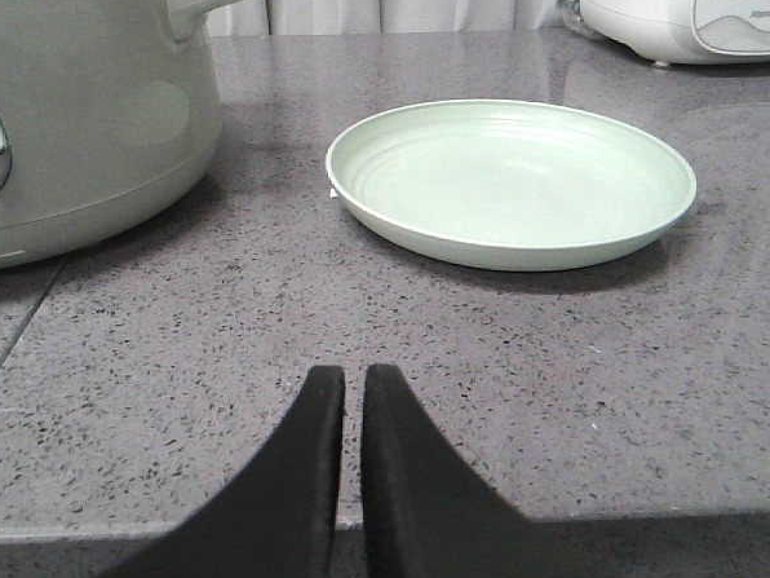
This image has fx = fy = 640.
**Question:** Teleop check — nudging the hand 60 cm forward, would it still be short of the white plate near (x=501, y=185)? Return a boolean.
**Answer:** false

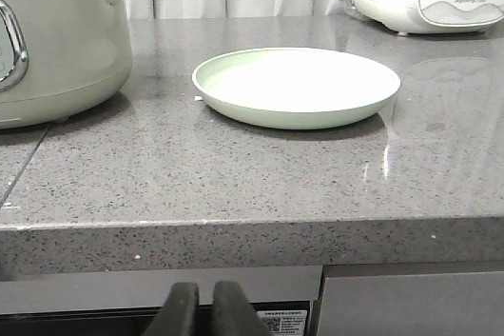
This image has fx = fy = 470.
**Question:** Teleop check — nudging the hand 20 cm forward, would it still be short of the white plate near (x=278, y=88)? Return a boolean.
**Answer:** true

